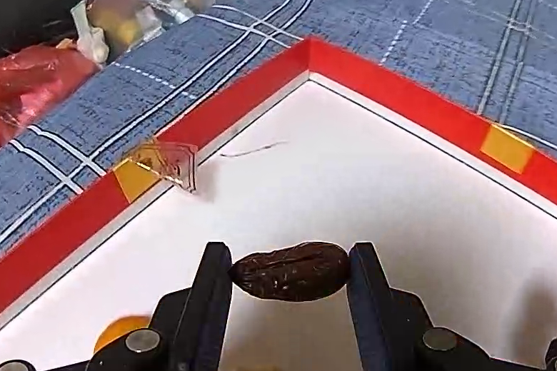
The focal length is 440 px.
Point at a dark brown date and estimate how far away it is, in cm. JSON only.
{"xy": [307, 271], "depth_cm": 11.3}
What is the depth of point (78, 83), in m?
0.62
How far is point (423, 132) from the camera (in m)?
0.22
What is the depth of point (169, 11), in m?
0.72
